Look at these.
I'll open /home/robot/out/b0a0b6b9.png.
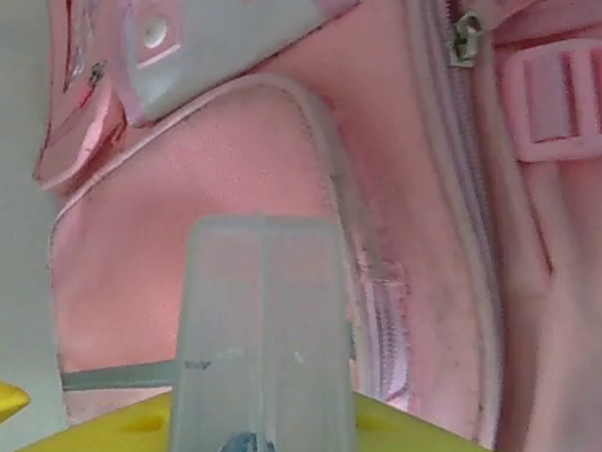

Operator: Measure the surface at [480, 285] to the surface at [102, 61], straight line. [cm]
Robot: 21.2
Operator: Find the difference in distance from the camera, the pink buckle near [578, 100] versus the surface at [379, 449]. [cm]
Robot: 10.1
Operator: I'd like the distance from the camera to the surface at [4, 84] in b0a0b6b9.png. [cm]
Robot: 66.9
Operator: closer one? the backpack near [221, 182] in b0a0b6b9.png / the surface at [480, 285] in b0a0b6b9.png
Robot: surface at [480, 285] in b0a0b6b9.png
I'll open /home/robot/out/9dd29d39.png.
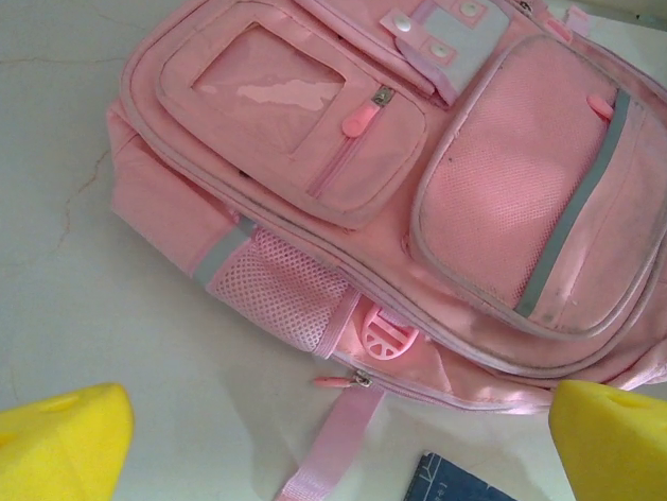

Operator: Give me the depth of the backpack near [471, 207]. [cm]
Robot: 25.8
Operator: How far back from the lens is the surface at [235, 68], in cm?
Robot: 27.1
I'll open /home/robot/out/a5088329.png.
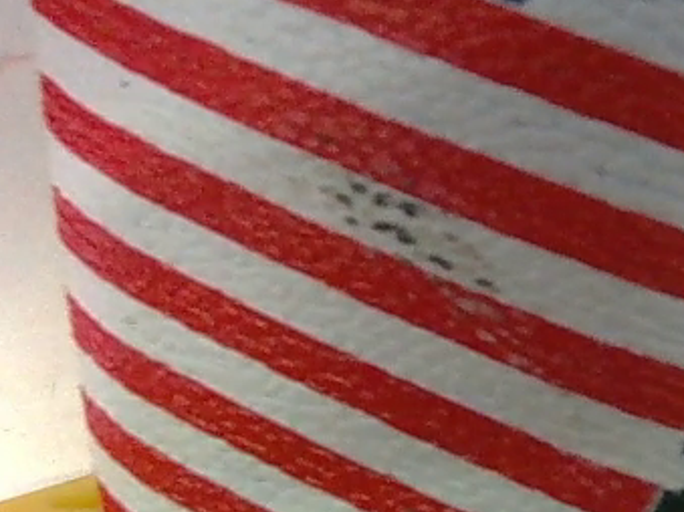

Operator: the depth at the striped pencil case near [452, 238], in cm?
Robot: 4.8
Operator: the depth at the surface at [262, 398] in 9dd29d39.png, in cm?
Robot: 27.0
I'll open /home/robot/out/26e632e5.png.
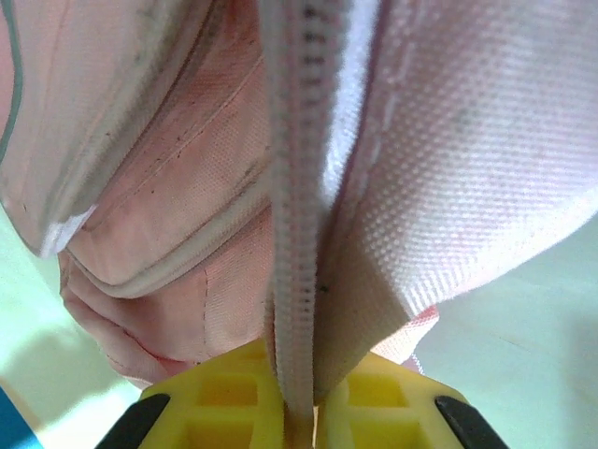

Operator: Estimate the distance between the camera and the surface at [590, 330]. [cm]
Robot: 11.8
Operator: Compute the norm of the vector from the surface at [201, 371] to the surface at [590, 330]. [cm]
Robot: 12.4
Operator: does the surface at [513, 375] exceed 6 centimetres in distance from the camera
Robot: Yes
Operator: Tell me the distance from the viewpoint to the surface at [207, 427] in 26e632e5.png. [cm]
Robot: 5.9
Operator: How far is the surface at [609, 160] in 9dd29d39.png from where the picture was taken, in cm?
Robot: 28.4
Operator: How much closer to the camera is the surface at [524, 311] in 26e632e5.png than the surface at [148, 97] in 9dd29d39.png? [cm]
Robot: 12.1
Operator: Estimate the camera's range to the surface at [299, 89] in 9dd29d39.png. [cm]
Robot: 27.7
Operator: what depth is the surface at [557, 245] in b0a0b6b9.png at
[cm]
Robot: 17.9
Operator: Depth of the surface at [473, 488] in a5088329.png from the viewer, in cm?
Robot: 5.3
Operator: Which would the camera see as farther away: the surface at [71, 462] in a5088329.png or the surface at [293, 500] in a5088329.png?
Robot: surface at [71, 462] in a5088329.png
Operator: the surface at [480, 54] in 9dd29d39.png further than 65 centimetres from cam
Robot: No
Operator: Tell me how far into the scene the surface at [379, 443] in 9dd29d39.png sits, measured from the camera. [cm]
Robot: 27.8
